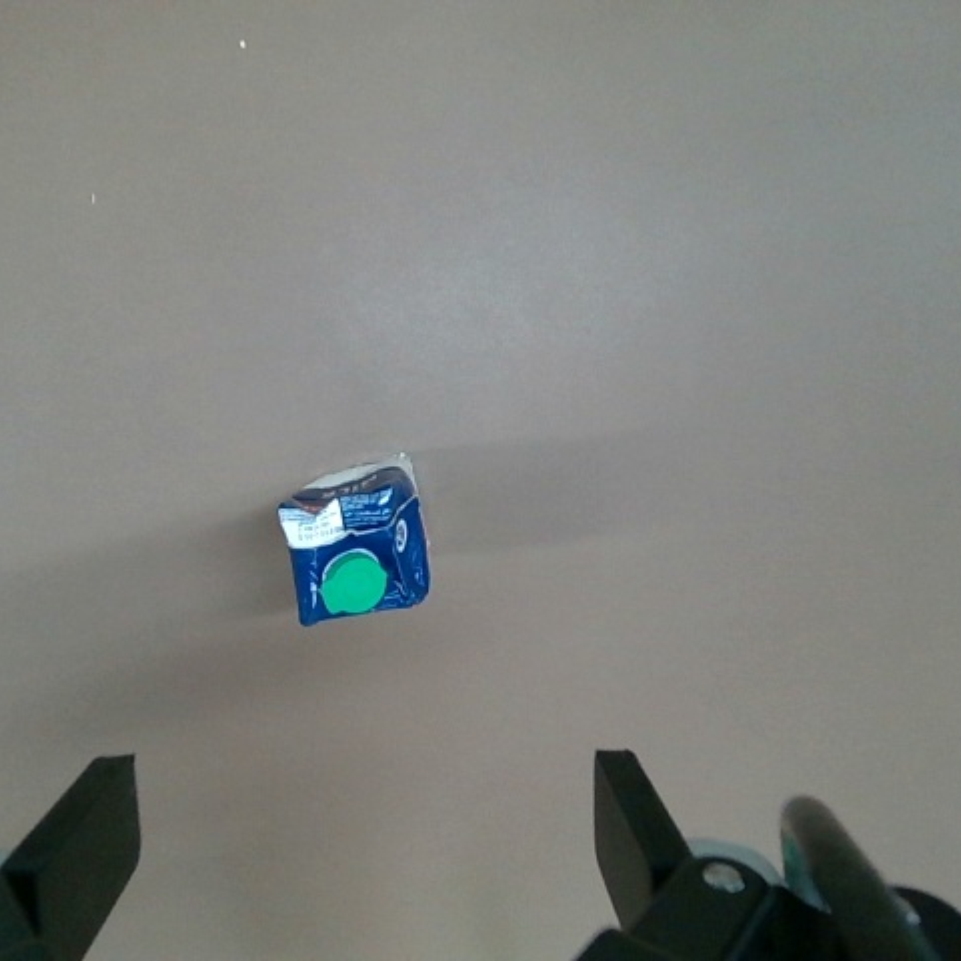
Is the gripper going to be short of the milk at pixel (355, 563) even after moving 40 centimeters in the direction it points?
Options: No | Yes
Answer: No
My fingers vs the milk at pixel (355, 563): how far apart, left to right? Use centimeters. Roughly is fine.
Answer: left 2 centimeters
